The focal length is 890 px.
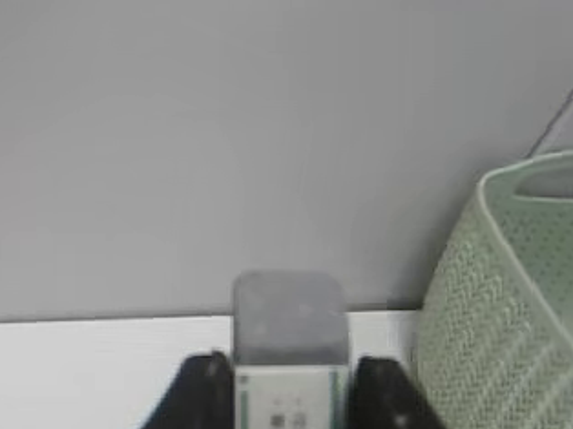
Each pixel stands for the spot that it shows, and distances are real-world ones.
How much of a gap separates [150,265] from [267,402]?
0.782ft

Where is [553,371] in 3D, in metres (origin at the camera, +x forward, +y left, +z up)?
(0.301, -0.088, -0.052)

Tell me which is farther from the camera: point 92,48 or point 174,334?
point 174,334

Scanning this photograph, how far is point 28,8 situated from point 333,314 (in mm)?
174

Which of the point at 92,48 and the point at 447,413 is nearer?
the point at 92,48

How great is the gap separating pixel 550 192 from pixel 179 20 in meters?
0.195

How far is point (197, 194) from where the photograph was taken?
1.064 ft

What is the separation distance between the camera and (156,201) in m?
0.319

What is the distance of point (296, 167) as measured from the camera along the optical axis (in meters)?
0.333

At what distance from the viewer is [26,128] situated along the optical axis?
0.278 m

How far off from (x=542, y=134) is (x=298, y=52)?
0.126 m

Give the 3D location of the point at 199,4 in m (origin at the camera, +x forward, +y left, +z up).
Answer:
(0.268, 0.026, 0.063)

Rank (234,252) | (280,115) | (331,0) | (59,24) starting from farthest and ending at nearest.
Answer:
1. (234,252)
2. (280,115)
3. (331,0)
4. (59,24)

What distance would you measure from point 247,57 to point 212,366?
0.615 feet

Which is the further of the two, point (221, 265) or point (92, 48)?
point (221, 265)

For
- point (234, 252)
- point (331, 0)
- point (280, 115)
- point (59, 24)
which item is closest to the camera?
point (59, 24)

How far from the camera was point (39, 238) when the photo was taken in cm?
31.1

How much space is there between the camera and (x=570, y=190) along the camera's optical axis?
39.4 cm

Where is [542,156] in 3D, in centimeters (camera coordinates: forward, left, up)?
(37.3, -10.6, 2.4)

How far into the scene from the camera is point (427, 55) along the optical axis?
31.6cm

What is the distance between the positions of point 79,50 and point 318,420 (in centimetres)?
18.5

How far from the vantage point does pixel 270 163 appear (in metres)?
0.327

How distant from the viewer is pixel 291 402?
0.108 m
